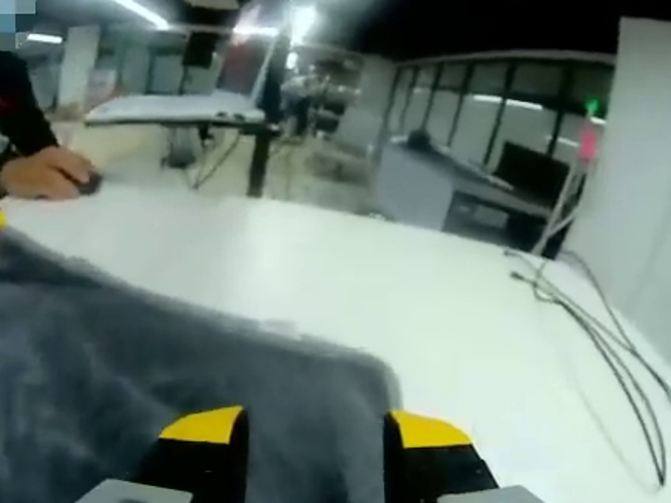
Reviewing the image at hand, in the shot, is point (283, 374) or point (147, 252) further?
point (147, 252)

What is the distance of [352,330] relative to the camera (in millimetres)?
272

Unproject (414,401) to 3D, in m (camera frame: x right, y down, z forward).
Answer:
(0.058, 0.106, 0.213)

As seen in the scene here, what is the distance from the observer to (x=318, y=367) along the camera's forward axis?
0.195 meters

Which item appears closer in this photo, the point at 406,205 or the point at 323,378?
the point at 323,378

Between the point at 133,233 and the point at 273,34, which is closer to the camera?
the point at 133,233

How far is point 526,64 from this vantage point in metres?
3.103

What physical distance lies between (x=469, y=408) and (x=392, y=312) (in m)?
0.124

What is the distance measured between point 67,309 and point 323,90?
4009 mm

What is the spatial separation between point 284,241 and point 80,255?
0.235m

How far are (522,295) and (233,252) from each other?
41.7 cm

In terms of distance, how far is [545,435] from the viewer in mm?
198

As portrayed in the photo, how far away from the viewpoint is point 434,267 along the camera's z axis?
444 mm

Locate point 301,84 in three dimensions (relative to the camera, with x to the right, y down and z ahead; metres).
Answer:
(-0.385, -2.105, 3.727)

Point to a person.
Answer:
(8, 113)

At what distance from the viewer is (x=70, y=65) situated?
260.2 cm

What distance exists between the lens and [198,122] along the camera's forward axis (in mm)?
418

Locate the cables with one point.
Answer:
(594, 327)

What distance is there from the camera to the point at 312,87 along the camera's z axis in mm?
3665

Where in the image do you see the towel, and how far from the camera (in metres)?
[101, 374], 0.137 metres
